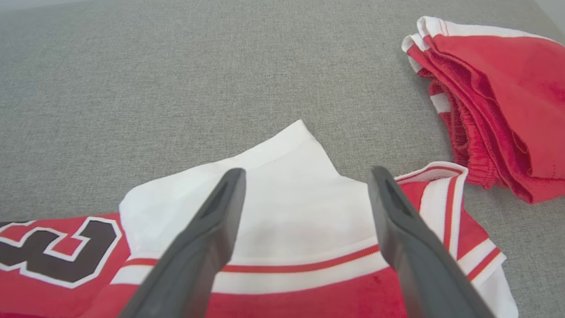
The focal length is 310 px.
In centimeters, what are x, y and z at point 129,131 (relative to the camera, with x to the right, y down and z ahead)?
(-11.1, -2.0, 23.8)

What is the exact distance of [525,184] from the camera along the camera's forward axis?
0.156 metres

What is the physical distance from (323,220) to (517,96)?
0.462 feet

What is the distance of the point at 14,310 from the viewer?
157 mm

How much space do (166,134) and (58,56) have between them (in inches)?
6.03

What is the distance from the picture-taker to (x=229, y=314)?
0.469 ft

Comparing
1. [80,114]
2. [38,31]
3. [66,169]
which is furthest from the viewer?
[38,31]

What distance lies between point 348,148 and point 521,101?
11.2 cm

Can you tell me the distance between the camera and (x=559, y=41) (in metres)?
0.284

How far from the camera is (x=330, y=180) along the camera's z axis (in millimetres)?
195

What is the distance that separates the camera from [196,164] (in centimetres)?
21.8

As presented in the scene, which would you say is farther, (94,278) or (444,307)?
(94,278)

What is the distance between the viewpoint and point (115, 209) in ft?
0.677

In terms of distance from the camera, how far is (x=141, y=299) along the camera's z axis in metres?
0.064

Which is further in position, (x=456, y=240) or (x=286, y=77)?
(x=286, y=77)

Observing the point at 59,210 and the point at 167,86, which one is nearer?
the point at 59,210

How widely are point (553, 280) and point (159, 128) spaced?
283 mm

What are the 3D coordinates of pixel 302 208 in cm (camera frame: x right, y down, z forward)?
(1.2, 2.9, 18.1)

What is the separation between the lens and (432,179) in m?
0.180

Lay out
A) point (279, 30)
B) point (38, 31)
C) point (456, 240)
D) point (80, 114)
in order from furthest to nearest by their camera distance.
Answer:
point (38, 31) → point (279, 30) → point (80, 114) → point (456, 240)

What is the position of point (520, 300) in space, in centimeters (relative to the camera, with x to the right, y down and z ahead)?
(14.0, 8.4, 15.9)

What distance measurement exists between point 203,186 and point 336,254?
9.2cm

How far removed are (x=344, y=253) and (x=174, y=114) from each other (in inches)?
6.53
